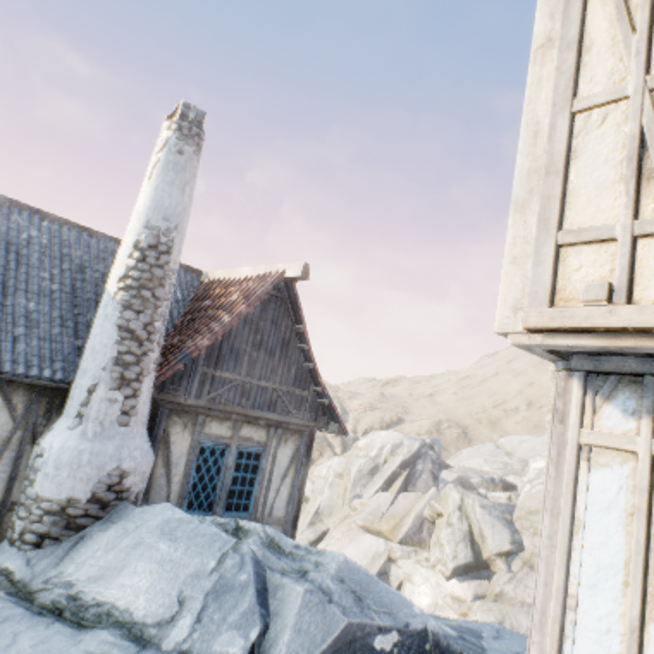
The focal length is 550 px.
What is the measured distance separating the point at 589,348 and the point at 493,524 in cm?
3207

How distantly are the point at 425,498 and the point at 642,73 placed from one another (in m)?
35.7

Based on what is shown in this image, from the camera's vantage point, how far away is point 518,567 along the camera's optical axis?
29981 millimetres

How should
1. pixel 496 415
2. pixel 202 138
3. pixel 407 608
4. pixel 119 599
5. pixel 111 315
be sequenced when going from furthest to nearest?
pixel 496 415
pixel 202 138
pixel 111 315
pixel 407 608
pixel 119 599

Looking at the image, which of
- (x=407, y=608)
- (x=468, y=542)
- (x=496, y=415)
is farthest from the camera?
(x=496, y=415)

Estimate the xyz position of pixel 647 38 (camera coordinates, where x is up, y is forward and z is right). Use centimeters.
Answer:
(172, 314, 191)

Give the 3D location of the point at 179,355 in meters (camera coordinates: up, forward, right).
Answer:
(-0.47, 9.65, -2.53)

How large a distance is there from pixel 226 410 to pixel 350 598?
4461 mm

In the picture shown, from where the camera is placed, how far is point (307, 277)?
35.2ft

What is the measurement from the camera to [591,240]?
10.2 feet

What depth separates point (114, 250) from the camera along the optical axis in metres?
11.5

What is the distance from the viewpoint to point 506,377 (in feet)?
253

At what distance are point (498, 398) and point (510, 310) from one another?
69.4 meters

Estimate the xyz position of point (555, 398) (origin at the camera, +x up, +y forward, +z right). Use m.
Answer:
(-0.47, 3.70, 1.55)

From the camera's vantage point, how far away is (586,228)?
3.16 meters

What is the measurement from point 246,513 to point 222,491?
2.71 feet

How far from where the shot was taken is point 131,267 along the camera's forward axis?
885 cm

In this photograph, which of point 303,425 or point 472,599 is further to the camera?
point 472,599

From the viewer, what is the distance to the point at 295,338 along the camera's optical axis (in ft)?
38.0

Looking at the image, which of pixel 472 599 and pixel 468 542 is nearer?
pixel 472 599

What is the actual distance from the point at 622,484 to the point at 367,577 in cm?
491

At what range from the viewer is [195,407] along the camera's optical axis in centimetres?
1012

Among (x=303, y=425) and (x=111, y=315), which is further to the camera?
(x=303, y=425)
